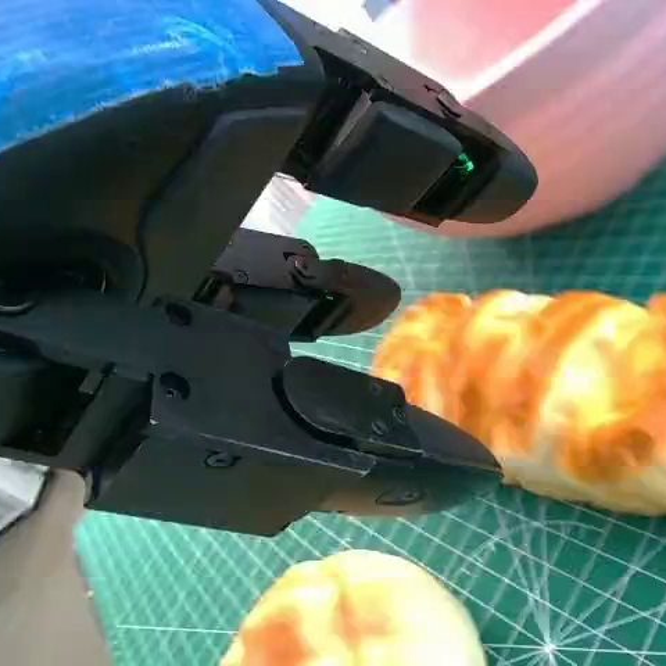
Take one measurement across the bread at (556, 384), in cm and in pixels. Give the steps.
Physical size ≈ 5.5 cm
Edges: (554, 497), (558, 296)
Size in the image = √((558 − 554)² + (497 − 296)²) = 201 px
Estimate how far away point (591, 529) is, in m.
0.15
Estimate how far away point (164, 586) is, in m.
0.28
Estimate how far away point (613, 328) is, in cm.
13.8
